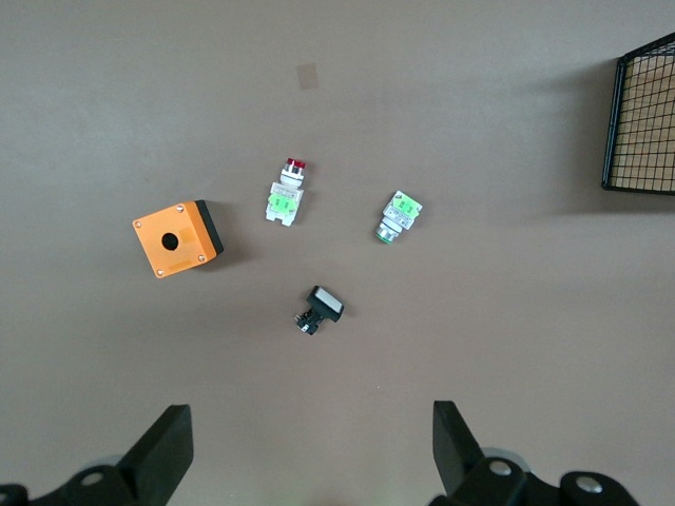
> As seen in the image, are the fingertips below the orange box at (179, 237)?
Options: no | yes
yes
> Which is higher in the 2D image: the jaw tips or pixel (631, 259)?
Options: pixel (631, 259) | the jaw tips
pixel (631, 259)
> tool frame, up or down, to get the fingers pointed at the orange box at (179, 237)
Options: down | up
up
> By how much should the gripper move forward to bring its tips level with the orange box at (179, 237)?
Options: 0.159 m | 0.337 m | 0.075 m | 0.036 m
0.337 m
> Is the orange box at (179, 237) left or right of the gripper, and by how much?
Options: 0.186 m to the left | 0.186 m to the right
0.186 m to the left
